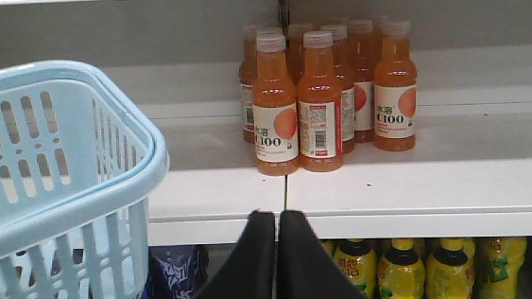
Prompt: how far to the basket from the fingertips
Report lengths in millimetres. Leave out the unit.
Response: 390

